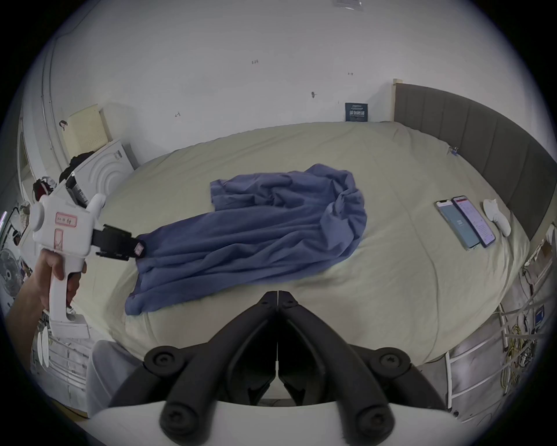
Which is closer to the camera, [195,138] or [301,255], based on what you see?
[301,255]

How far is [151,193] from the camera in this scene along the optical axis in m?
0.504

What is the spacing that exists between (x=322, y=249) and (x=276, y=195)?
138 millimetres

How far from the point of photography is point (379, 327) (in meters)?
0.155

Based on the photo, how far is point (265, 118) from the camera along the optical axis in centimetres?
98.1

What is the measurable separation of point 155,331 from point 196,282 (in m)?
0.115

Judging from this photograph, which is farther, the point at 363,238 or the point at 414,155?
the point at 414,155

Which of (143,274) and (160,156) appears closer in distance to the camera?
(143,274)

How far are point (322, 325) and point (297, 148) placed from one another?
563 mm

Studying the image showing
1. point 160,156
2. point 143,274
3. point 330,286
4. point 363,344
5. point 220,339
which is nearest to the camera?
point 220,339

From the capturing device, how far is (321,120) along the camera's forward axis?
0.983m

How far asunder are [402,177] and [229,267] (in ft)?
1.527

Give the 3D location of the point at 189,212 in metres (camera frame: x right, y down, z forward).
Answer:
(-0.221, -0.025, 0.367)

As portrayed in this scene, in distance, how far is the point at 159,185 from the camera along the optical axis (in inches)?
21.26

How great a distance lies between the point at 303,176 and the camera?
0.317m

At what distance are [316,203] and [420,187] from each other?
0.305 meters

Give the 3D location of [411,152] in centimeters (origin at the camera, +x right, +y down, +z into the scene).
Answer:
(48.9, -26.2, 44.2)

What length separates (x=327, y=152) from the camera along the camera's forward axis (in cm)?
48.6

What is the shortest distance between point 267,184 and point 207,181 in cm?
25.0

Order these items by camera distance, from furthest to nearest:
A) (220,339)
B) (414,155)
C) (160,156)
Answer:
(160,156) → (414,155) → (220,339)

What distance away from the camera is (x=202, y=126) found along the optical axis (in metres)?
0.995

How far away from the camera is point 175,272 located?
0.232 metres

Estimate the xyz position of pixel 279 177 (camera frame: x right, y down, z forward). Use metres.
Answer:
(0.001, -0.089, 0.317)
